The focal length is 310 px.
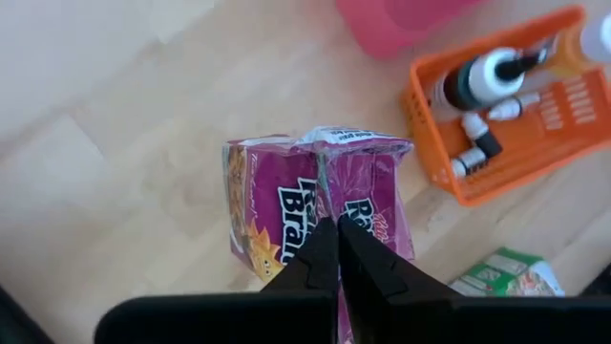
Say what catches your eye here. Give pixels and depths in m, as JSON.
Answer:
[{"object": "orange basket", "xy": [520, 114], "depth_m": 0.279}, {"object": "pink-purple Raisin Bran carton", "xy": [320, 195], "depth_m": 0.109}, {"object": "green snack packet", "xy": [501, 273], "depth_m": 0.257}]

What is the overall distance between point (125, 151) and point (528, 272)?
1.118 feet

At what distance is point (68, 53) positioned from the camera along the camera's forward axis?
0.243 metres

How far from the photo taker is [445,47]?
0.283 metres

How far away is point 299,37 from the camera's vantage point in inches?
10.48

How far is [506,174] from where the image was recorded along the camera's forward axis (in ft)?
0.819

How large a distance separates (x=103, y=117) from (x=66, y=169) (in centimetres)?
5.1

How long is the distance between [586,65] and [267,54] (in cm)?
23.4

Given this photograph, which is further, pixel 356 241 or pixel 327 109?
pixel 327 109

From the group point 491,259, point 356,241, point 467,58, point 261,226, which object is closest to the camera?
point 356,241

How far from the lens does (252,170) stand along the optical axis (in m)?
0.132

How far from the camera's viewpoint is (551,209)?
299mm

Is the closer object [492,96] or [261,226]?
[261,226]

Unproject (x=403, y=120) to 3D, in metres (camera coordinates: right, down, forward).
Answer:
(0.086, -0.049, 0.279)

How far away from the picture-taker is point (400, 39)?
218mm

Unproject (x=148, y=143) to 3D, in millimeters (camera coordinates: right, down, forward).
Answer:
(-131, -26, 252)

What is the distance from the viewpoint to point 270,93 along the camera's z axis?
26.4cm

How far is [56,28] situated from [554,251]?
48.3cm
